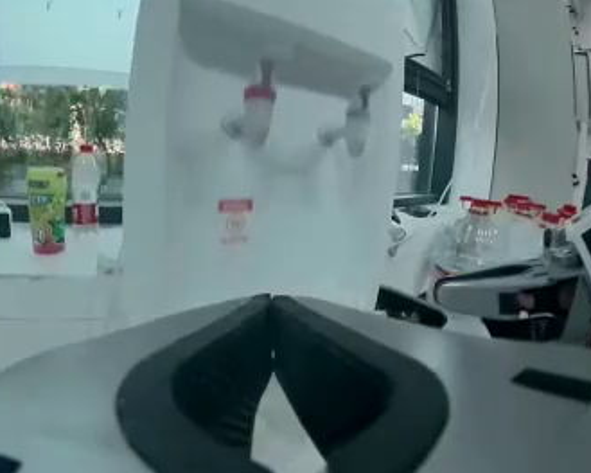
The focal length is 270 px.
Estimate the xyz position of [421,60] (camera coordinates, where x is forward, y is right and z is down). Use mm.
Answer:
(1241, 736, -933)

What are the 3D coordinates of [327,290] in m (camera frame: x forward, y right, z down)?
(0.358, 0.041, 0.069)

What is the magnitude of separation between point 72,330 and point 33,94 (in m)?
0.65

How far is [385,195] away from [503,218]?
947 mm

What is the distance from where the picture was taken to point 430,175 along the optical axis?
64.64 inches

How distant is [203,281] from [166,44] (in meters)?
0.21

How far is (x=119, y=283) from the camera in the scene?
1.550ft

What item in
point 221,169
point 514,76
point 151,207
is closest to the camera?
point 151,207

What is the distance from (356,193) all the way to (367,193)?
0.046 feet

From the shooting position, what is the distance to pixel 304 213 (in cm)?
30.2

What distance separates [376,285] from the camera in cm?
37.1

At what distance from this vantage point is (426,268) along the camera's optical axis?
1094mm

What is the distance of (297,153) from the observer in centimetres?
27.4

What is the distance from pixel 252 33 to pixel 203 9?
4.7 cm

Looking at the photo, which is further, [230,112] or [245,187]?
[245,187]

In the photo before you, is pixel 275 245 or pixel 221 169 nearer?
pixel 221 169

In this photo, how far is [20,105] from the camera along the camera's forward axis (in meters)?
0.48

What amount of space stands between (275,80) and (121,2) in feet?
2.52

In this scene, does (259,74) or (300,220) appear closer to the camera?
(259,74)

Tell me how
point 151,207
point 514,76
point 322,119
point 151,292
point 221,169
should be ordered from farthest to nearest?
point 514,76 → point 322,119 → point 221,169 → point 151,292 → point 151,207

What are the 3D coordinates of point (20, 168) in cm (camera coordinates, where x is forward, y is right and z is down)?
(54.4, -78.8, -14.2)

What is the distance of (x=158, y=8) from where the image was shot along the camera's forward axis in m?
0.13

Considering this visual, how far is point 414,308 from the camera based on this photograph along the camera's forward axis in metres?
0.84
